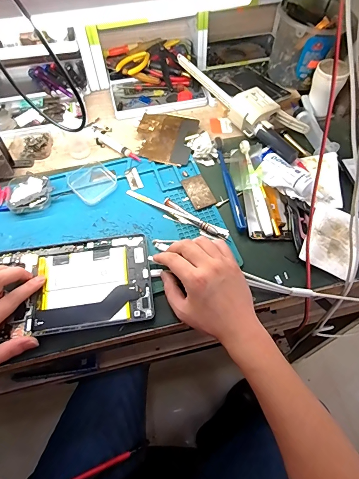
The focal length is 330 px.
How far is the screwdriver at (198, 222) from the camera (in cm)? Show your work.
Edge pixels: (164, 204), (228, 238)
Real span parallel to the image plane ≈ 10.7 cm
Apparent span = √((228 − 164)² + (238 − 204)²) = 72 px
Depth = focal length × real span ÷ apparent span = 330 × 10.7 ÷ 72 = 49.0 cm
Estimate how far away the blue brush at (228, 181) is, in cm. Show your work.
Edge pixels: (216, 137), (243, 233)
Real span parallel to the image plane ≈ 15.7 cm
Apparent span = √((243 − 216)² + (233 − 137)²) = 100 px
Depth = focal length × real span ÷ apparent span = 330 × 15.7 ÷ 100 = 51.8 cm
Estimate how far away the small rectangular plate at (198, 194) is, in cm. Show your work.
Edge pixels: (190, 177), (206, 207)
Real span parallel to the image plane ≈ 5.5 cm
Apparent span = √((206 − 190)² + (207 − 177)²) = 34 px
Depth = focal length × real span ÷ apparent span = 330 × 5.5 ÷ 34 = 53.4 cm
